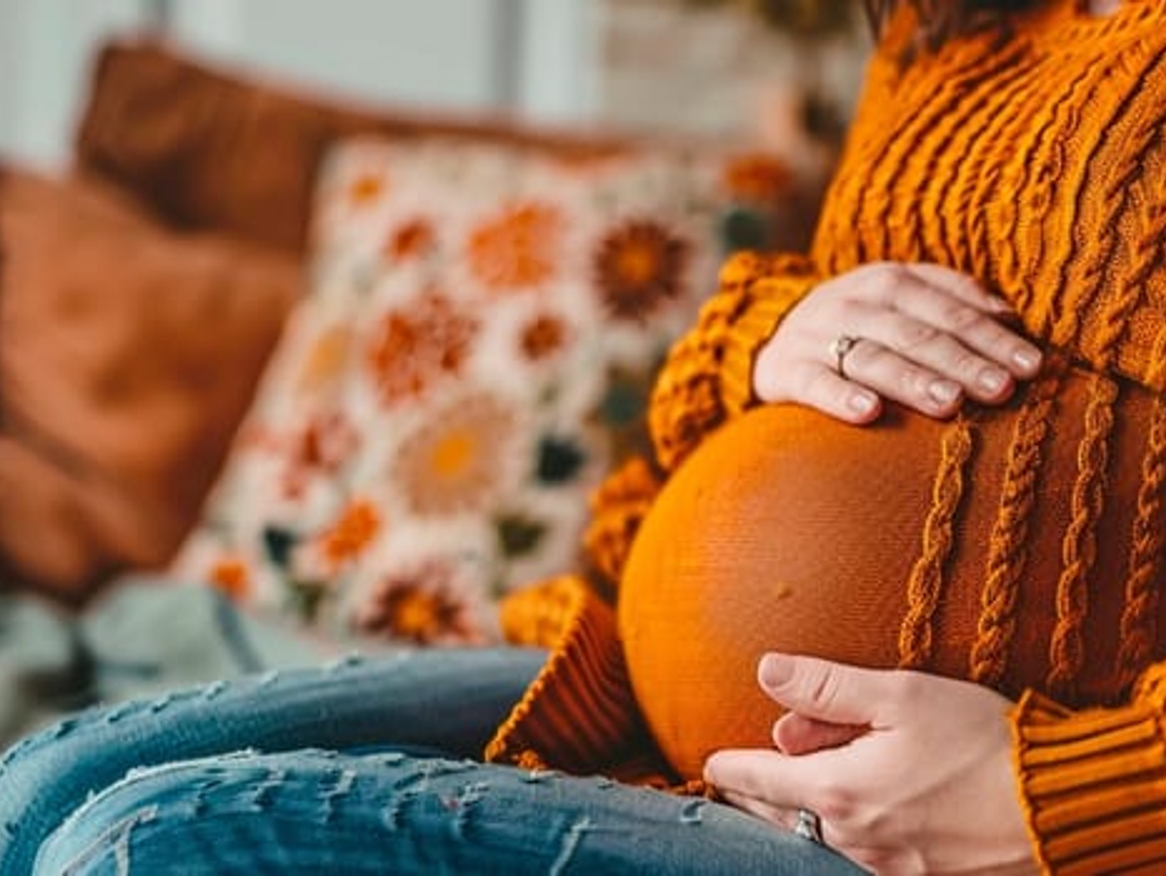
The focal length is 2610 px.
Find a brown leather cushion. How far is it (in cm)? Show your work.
Pixel: (241, 143)
Opposite edges: (81, 133), (626, 143)
Span in the image = sqrt((626 - 81)**2 + (143 - 133)**2) = 545 px
Physical span ~ 45.2 cm
Distance from the camera = focal length * physical span / span in the image = 2610 * 45.2 / 545 = 216.5 cm
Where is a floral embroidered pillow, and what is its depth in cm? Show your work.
Pixel: (461, 374)
Opposite edges: (256, 604), (656, 158)
Span in the image = sqrt((656 - 256)**2 + (604 - 158)**2) = 599 px
Physical span ~ 42.9 cm
Distance from the camera = focal length * physical span / span in the image = 2610 * 42.9 / 599 = 186.9 cm
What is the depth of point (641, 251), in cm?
188.4
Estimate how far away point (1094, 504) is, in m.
1.122
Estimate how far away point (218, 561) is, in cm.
188.6
